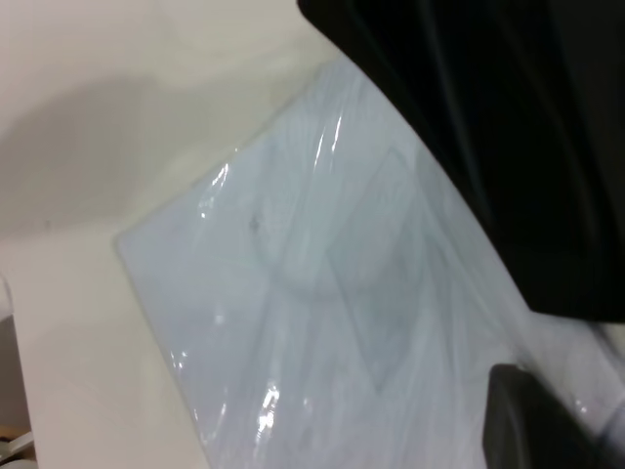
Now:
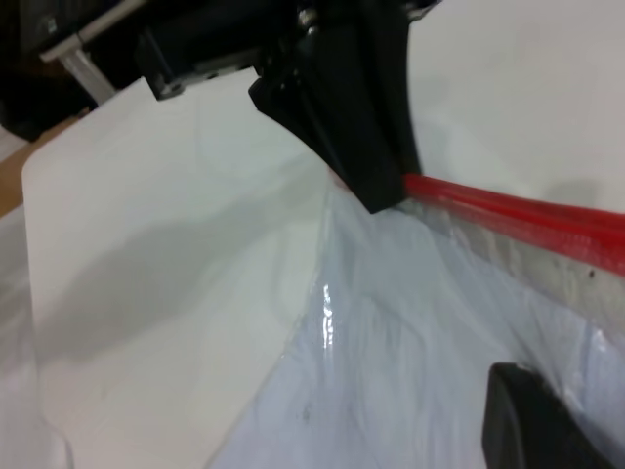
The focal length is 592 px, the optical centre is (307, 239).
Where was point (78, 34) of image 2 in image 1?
out of view
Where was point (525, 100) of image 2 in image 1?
out of view
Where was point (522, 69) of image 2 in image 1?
out of view
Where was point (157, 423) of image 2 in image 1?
[121, 272]
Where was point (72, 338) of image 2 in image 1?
[16, 168]
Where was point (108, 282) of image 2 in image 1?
[58, 105]
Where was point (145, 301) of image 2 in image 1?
[104, 131]
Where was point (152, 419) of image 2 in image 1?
[115, 267]
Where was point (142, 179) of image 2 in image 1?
out of view
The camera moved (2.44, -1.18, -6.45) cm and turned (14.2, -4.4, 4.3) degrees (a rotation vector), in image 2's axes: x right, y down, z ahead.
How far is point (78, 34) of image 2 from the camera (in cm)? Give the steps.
Match in image 1: out of view, so can't triangulate
Depth by eye ≈ 96.7 cm
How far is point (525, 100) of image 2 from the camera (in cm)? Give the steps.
Match in image 1: out of view, so can't triangulate
Depth by eye ≈ 44.2 cm
